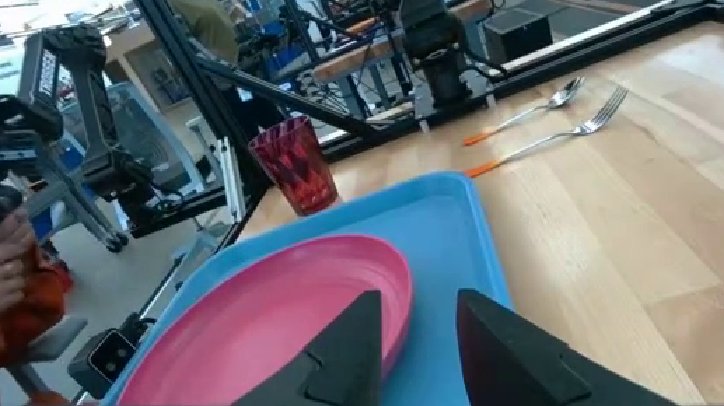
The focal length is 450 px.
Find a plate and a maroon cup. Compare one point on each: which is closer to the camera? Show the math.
Plate: at (242, 331), depth ≈ 41.6 cm
Maroon cup: at (283, 147), depth ≈ 58.5 cm
Depths: 41.6 < 58.5
Answer: plate
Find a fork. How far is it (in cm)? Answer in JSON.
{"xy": [588, 126], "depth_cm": 50.4}
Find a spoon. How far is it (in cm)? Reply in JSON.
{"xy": [563, 95], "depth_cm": 59.1}
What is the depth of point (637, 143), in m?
0.438
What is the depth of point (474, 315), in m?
0.091
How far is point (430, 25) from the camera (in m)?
0.650
